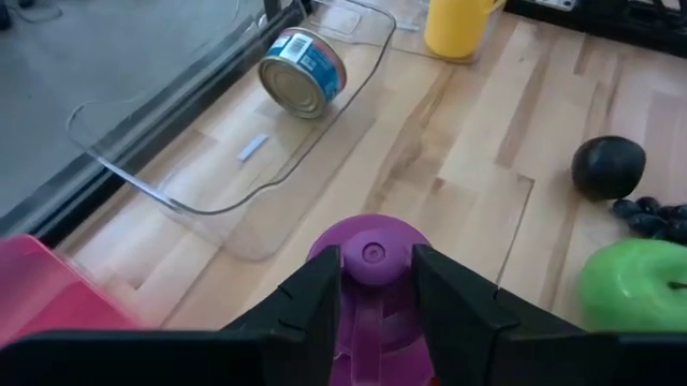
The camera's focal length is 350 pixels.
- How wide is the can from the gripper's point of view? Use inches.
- Around 3.0 inches across.
